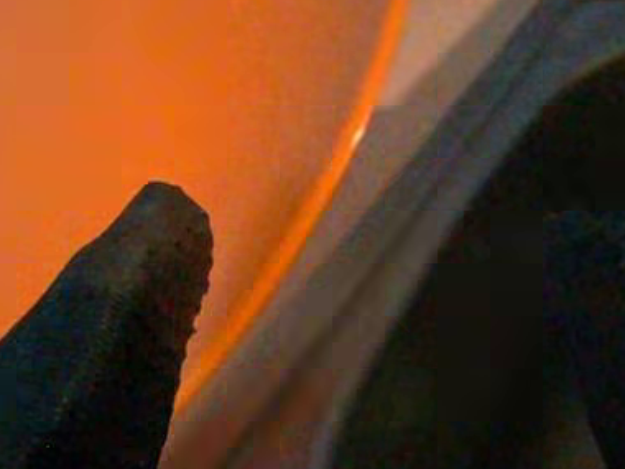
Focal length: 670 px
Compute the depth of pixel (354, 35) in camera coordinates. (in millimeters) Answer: 122 millimeters
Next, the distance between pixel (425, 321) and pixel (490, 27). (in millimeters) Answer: 199 millimeters
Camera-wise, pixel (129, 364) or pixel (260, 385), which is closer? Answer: pixel (129, 364)
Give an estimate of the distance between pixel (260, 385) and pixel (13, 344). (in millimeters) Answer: 145 millimeters
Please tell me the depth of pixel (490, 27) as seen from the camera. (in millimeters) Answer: 356 millimeters
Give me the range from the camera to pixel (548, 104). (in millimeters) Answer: 297 millimeters
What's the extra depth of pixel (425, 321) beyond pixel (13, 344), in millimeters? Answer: 165 millimeters
